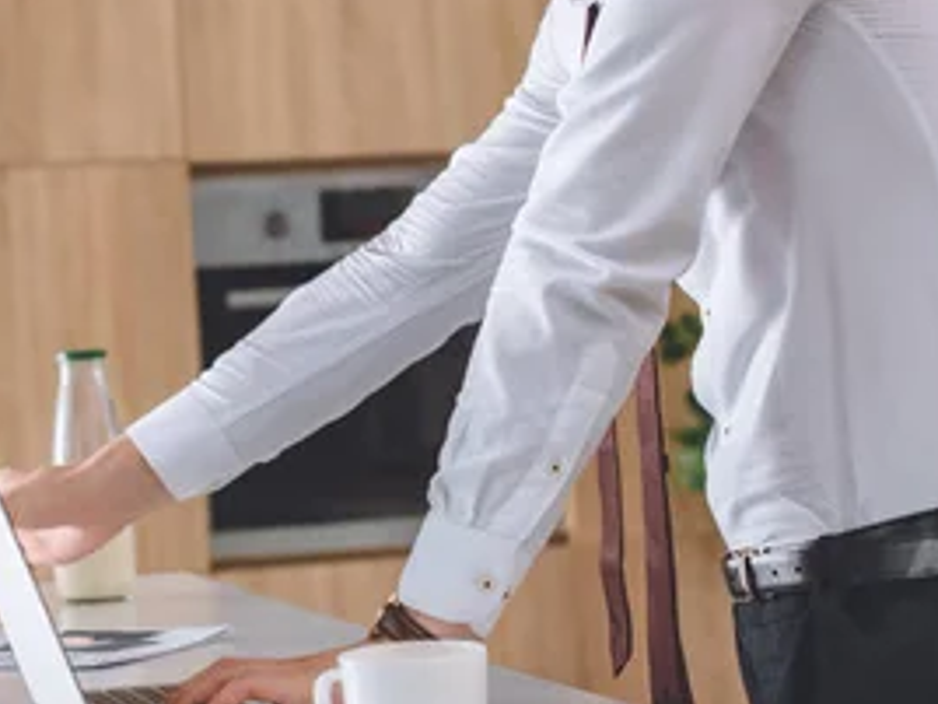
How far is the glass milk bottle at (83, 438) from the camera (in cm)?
247.9
